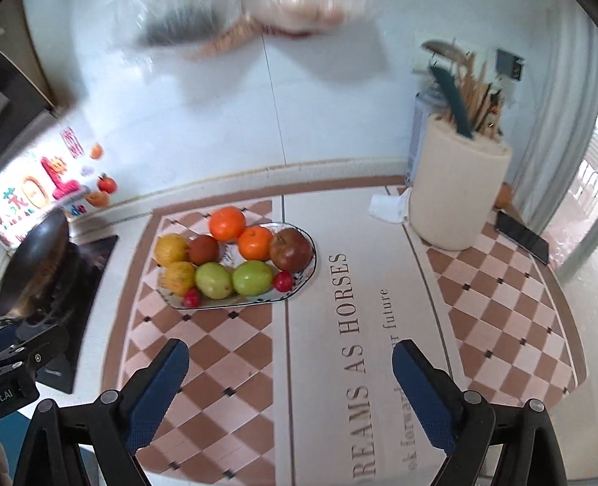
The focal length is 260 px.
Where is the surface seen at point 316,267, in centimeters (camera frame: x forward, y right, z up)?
(43.2, 3.0, -4.1)

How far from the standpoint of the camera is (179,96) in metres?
0.407

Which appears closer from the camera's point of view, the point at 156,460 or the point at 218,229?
the point at 156,460

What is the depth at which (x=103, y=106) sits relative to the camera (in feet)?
1.224

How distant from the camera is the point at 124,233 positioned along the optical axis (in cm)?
56.1

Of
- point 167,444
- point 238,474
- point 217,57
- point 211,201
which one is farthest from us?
point 211,201

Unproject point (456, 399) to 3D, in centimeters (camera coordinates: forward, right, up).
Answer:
(6.6, 5.5, -5.2)

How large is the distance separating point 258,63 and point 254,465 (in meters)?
0.617

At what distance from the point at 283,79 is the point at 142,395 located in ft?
1.621

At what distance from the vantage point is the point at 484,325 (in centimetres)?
32.6

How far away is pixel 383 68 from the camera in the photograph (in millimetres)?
394

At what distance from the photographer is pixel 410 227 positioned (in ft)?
1.544

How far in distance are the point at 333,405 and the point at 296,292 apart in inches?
7.18

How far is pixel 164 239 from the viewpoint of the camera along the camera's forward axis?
0.411 metres

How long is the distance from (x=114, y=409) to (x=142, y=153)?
57.5 cm

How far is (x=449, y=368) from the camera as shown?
295 mm

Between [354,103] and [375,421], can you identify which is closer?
[375,421]

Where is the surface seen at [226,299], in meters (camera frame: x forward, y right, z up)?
(0.390, -0.113, -0.087)

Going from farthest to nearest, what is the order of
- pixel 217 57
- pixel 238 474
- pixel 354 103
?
pixel 354 103, pixel 217 57, pixel 238 474

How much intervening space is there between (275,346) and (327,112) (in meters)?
0.431

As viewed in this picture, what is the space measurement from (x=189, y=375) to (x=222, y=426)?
3.70 inches

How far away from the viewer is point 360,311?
0.373 metres

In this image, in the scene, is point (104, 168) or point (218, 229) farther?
point (104, 168)
